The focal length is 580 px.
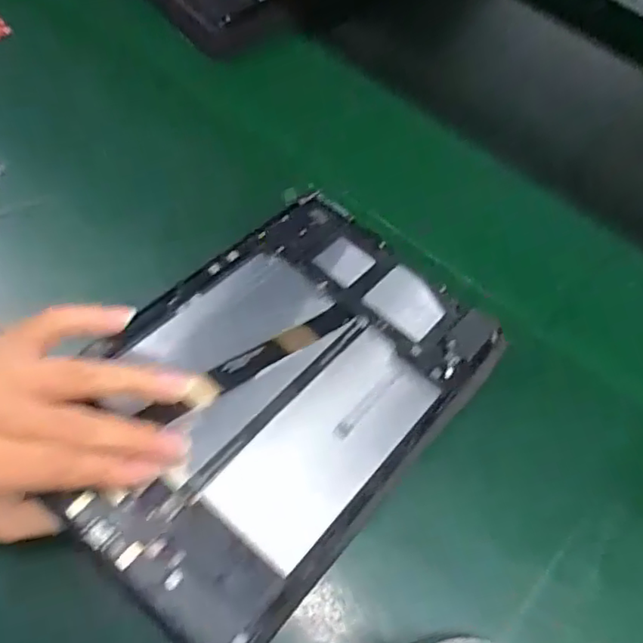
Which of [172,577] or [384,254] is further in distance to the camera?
[384,254]

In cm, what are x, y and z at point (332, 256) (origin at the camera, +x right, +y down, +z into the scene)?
(0.4, -3.5, 35.4)

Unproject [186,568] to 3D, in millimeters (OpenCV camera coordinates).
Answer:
(-57, 104, 227)

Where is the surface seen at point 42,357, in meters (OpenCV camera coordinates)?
(-0.123, 0.017, 0.246)

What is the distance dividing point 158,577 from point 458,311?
0.222 metres

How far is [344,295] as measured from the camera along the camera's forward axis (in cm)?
34.0

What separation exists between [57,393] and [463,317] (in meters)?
0.226

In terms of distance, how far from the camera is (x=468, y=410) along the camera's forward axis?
0.350m

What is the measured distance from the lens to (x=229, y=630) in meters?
0.218

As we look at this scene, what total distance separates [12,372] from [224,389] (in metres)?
0.096

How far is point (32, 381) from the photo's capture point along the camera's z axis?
237 mm

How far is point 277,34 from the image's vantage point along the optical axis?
1.664 ft

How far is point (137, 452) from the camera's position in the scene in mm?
242

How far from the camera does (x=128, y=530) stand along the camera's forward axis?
9.13 inches

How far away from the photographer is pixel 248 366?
0.296 meters

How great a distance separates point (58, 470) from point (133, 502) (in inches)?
1.34

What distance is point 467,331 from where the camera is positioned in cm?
34.4

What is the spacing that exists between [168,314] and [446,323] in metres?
0.158

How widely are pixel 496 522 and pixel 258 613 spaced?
15.8 centimetres
